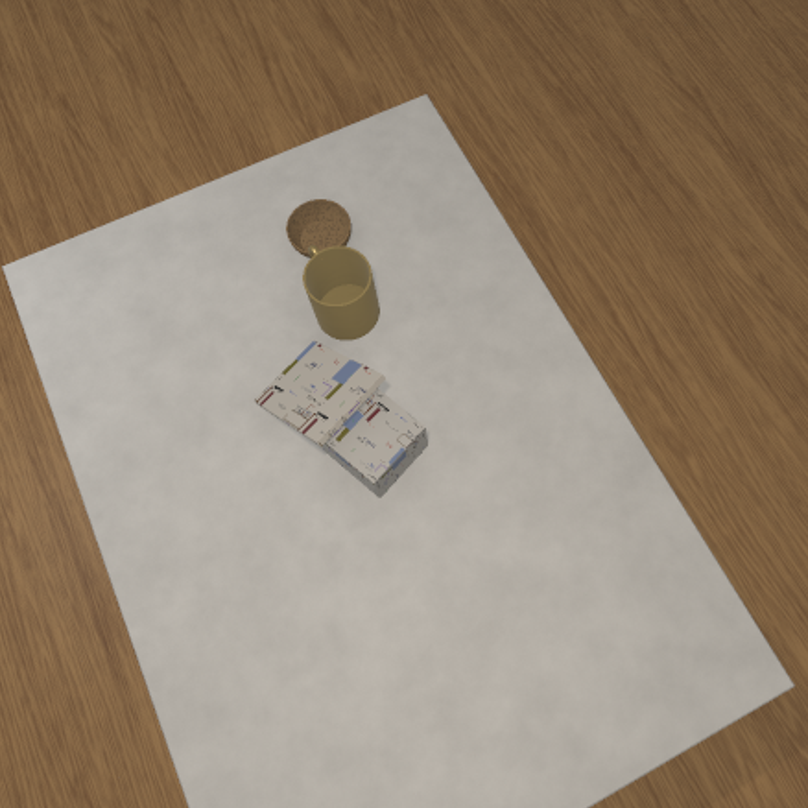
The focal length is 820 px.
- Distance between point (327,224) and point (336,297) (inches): 5.0 inches
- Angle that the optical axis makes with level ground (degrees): 69 deg
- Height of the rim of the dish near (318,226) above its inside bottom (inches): 1.3 inches
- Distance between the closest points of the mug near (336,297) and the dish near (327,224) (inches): 0.4 inches
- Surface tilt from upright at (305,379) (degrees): 55 deg
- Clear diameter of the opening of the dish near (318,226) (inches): 3.5 inches
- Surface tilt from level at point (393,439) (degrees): 0 deg
